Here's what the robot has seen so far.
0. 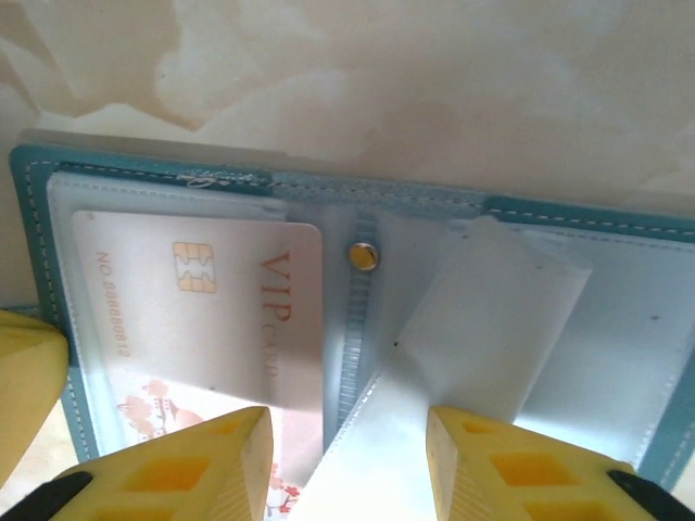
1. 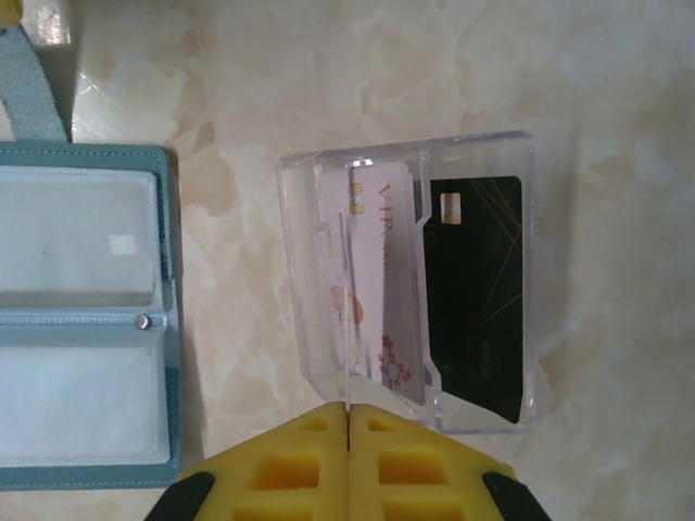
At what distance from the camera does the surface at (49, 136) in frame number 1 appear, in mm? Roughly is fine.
approximately 175 millimetres
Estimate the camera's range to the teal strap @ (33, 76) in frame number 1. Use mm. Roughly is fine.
approximately 165 millimetres
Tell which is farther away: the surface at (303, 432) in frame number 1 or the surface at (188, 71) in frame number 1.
the surface at (188, 71) in frame number 1
